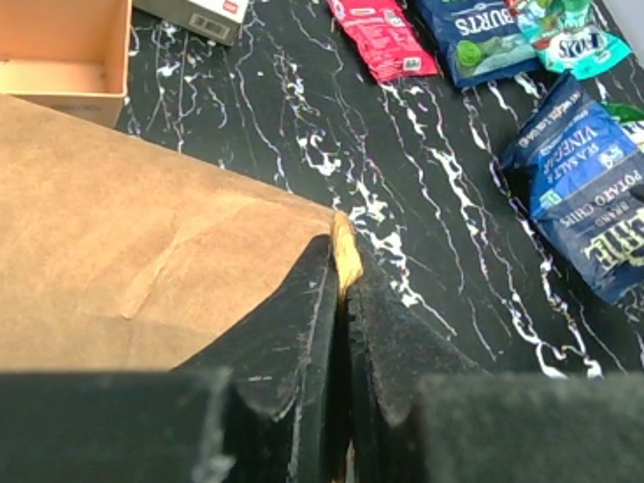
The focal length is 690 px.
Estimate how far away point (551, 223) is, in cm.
64.6
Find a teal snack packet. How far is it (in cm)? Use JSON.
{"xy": [551, 6], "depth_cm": 79.8}
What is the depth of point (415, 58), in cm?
68.8
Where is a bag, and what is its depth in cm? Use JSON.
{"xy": [583, 164], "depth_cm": 66.9}
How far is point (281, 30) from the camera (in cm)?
63.8
